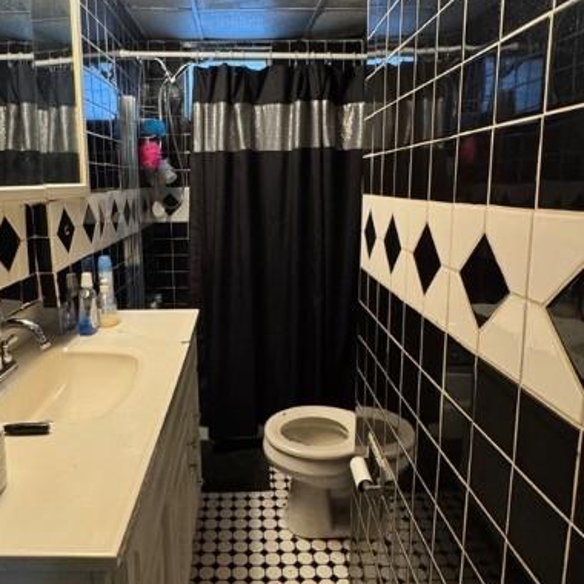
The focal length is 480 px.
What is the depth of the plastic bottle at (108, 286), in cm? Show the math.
Opposite edges: (104, 254), (109, 326)
Physical size ≈ 24.6 cm
Size in pixels = √((109 − 104)² + (326 − 254)²) = 72 px
Depth = focal length × physical size / size in pixels = 480 × 24.6 / 72 = 164.0 cm
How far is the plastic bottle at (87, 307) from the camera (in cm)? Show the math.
Opposite edges: (88, 271), (87, 336)
Physical size ≈ 20.4 cm
Size in pixels = √((88 − 87)² + (336 − 271)²) = 65 px
Depth = focal length × physical size / size in pixels = 480 × 20.4 / 65 = 150.6 cm
